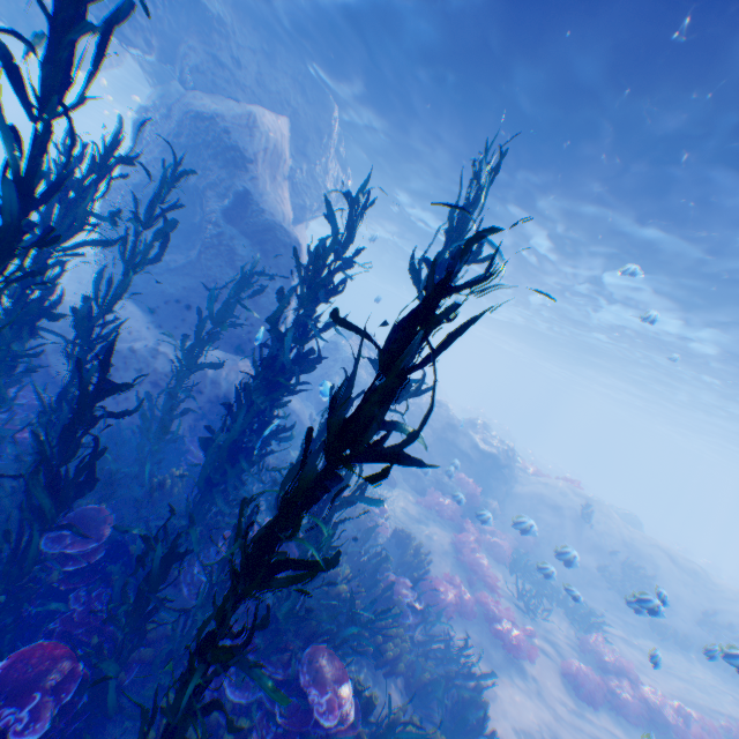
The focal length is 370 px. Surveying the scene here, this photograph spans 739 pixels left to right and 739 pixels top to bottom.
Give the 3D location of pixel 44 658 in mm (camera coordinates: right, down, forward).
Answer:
(-3622, 3223, 4117)

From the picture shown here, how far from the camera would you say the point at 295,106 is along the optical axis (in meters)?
13.0

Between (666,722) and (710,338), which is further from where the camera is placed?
(710,338)

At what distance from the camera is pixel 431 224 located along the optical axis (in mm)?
21359

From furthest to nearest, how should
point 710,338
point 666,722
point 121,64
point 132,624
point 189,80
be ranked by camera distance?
point 710,338, point 121,64, point 189,80, point 666,722, point 132,624

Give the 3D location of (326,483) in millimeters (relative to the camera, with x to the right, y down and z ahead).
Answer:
(-306, 804, 2613)

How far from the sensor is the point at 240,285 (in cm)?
704

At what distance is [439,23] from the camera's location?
8.32 metres

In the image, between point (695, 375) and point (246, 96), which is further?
point (695, 375)

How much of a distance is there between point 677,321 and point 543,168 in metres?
11.5

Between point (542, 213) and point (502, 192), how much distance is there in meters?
1.68

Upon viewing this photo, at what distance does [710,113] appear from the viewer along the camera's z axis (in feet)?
23.7

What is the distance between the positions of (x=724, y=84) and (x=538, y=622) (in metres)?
14.5

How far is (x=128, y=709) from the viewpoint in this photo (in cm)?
437

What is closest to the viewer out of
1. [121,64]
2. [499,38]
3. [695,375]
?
[499,38]

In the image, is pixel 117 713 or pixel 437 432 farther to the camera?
pixel 437 432

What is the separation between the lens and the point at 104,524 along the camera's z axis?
6.17 metres

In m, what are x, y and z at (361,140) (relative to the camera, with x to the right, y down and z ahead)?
(-0.32, -9.69, 15.62)

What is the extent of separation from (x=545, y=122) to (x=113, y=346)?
36.3ft

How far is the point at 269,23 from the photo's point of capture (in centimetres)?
1130

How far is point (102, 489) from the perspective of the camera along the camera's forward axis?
7414mm

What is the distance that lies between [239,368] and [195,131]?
6.81 metres

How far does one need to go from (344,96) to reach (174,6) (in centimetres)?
544
